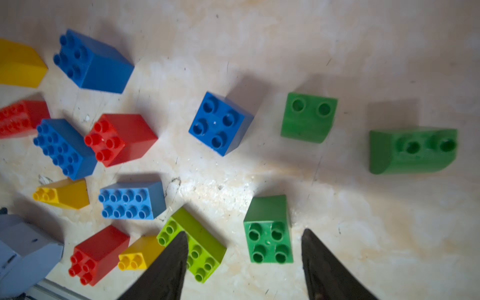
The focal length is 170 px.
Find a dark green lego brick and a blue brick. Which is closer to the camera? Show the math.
Dark green lego brick: pixel (420, 149), depth ≈ 9.6 cm
Blue brick: pixel (90, 61), depth ≈ 13.6 cm
Depths: 9.6 < 13.6
Closer: dark green lego brick
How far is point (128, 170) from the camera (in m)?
0.191
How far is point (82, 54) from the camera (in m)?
0.131
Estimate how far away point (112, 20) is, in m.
0.168
